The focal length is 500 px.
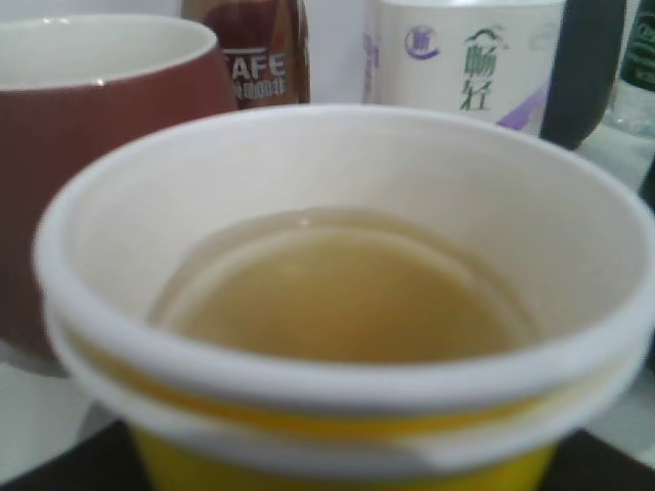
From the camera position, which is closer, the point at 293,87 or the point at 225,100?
the point at 225,100

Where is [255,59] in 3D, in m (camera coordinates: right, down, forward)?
(-0.030, -0.070, 0.210)

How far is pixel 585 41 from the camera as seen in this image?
23.7 centimetres

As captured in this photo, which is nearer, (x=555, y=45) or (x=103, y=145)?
(x=103, y=145)

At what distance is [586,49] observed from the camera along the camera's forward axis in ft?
0.785

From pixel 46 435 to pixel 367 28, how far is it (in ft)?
0.488

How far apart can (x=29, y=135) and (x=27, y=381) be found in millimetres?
77

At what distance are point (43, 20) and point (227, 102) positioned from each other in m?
0.070

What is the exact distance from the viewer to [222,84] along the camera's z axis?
5.42 inches

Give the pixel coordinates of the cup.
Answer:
[338, 410]

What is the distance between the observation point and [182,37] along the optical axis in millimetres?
152

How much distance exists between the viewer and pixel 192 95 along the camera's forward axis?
124mm

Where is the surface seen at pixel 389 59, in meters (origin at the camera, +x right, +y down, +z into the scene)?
(0.019, -0.051, 0.153)

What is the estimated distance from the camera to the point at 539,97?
0.516 ft

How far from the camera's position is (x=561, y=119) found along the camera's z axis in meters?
0.251

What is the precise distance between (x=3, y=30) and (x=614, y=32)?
0.256 metres

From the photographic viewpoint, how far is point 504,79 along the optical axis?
15.0 cm

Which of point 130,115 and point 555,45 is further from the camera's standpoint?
point 555,45
